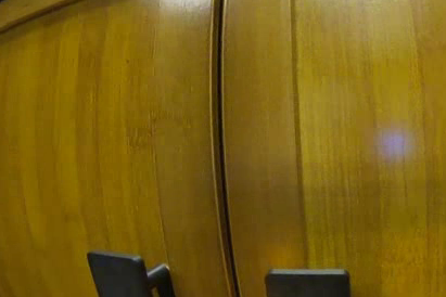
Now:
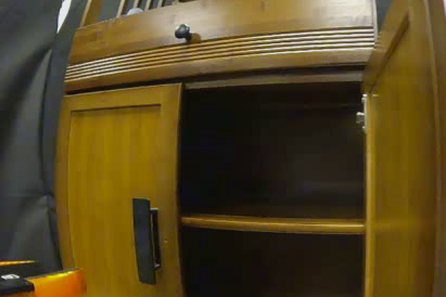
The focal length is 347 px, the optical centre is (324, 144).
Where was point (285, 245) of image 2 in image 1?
hidden
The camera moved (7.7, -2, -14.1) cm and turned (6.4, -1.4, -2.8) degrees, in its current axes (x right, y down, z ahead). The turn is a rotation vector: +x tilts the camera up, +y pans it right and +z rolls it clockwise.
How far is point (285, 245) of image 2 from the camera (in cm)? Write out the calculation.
In image 1: hidden, so can't triangulate
Depth ≈ 51.6 cm
